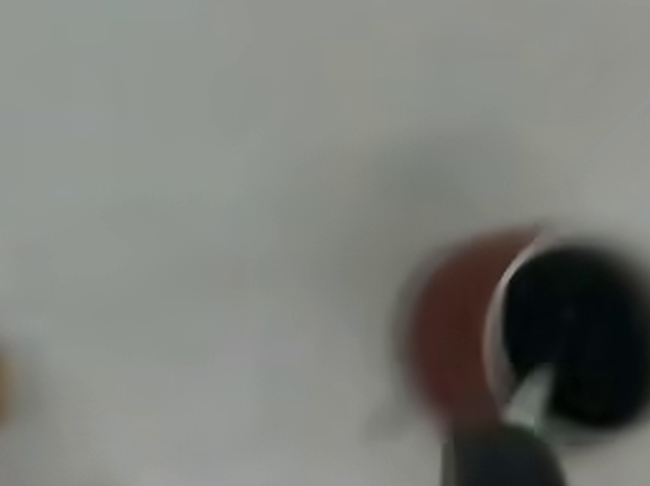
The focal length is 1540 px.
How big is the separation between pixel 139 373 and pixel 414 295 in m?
0.12

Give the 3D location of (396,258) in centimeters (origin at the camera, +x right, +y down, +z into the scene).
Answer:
(2.9, 0.6, 63.2)

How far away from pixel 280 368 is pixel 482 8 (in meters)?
0.18

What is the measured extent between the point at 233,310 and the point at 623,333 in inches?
5.89

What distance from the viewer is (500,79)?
2.144ft

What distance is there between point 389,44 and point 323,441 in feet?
0.55

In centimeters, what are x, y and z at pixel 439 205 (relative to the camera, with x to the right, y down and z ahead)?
(4.7, -1.6, 63.9)

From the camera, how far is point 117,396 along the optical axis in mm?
596

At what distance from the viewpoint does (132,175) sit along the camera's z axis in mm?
609

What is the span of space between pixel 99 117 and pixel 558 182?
194mm

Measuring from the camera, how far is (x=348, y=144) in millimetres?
633

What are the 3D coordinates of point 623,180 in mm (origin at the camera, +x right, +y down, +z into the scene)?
(126, -27, 661)

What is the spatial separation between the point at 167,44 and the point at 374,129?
92 millimetres

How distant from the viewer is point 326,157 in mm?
630

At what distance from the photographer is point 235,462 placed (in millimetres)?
605

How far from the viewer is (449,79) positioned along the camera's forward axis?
64.8 centimetres

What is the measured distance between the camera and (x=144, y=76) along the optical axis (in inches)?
24.24

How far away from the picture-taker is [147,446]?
1.958ft
